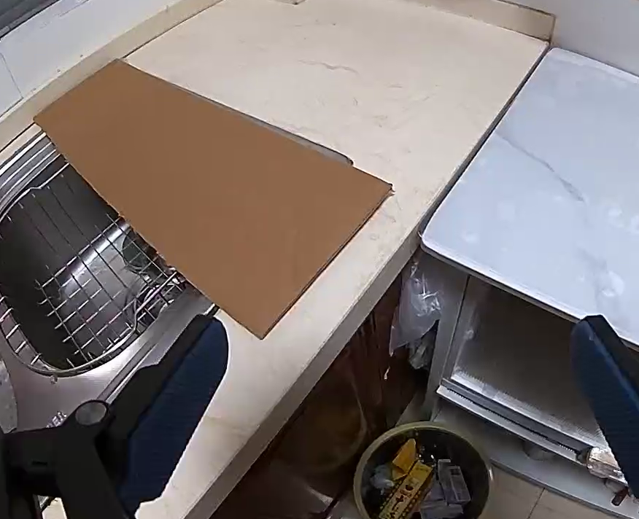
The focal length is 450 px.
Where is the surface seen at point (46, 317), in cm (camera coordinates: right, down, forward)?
(-32.5, 7.8, 45.9)

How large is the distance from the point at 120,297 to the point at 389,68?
42.6 cm

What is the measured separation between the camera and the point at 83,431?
7.3 cm

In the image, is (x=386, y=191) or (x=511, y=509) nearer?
(x=386, y=191)

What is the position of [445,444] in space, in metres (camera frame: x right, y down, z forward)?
(0.222, 0.356, 0.779)

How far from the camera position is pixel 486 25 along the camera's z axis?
538mm

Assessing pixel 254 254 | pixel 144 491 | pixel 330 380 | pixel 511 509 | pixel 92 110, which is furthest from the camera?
pixel 511 509

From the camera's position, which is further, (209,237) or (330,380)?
(330,380)

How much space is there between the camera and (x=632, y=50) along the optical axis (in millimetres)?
426

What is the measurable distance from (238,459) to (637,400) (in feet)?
0.852

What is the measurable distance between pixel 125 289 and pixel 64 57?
356 mm

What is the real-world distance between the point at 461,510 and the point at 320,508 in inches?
10.53

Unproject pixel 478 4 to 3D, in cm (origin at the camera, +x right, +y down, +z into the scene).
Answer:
(21.6, -35.7, 52.9)

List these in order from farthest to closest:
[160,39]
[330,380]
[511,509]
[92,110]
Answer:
1. [511,509]
2. [160,39]
3. [92,110]
4. [330,380]

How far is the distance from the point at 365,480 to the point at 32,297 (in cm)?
59.9

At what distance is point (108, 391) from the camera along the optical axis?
12.20 inches

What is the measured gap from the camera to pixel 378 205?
1.195ft

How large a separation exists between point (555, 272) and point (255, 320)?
0.744 feet

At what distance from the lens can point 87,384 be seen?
1.042 ft

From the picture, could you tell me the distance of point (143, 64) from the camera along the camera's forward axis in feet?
1.918

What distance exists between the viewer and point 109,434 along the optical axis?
0.075 metres

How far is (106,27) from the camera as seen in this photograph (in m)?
0.573

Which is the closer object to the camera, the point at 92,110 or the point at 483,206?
the point at 483,206
